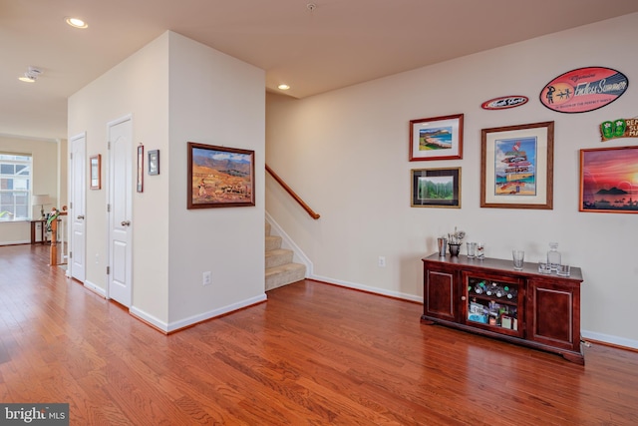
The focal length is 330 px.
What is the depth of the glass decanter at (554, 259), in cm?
286.5
